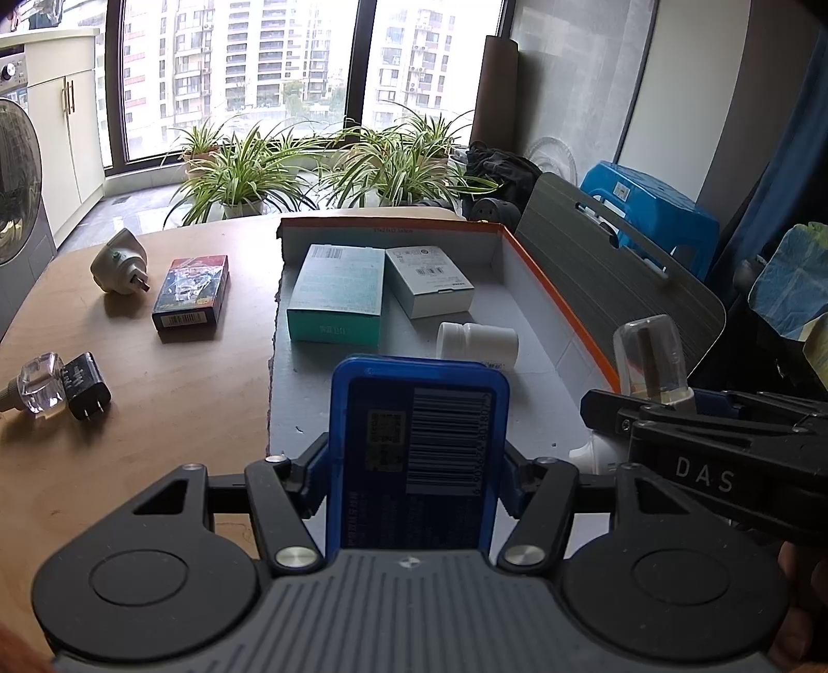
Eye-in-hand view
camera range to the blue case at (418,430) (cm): 11.6
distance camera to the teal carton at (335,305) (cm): 27.7
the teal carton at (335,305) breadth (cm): 6.8
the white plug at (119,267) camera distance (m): 0.280
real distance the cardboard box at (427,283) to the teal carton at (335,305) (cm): 8.5
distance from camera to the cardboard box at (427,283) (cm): 32.1
